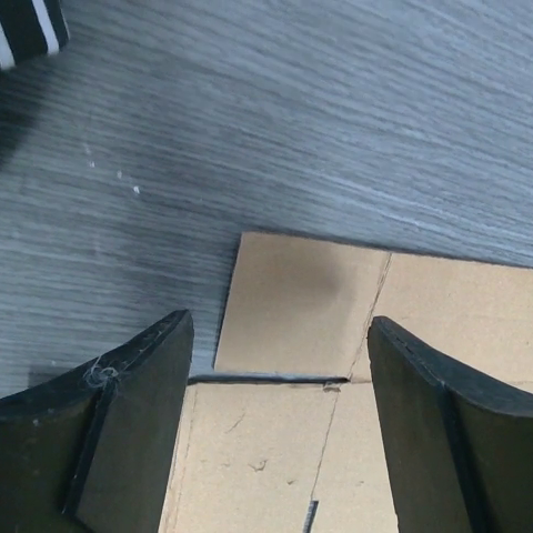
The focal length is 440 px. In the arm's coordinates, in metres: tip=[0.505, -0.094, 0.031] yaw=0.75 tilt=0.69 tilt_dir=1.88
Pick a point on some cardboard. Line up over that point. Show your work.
Cardboard: pixel (265, 450)
Where the gripper would land: (263, 304)
Gap right in the image ≈ 0.002 m
Gap up in the image ≈ -0.066 m
Image right, in the arm's axes = (cos(yaw), sin(yaw)) = (cos(0.75), sin(0.75)) = (0.732, 0.682)
Image up, in the arm's axes = (-sin(yaw), cos(yaw)) = (-0.682, 0.732)
Move = gap right × image right + gap up × image up = 0.002 × (0.732, 0.682) + (-0.066) × (-0.682, 0.732) = (0.046, -0.047) m
New position = tip + move = (0.505, -0.094) + (0.046, -0.047) = (0.551, -0.141) m
Length of the move = √(0.046² + (-0.047)²) = 0.066 m
Lined up before moving (within 0.02 m)? 0.066 ≥ 0.02, so no
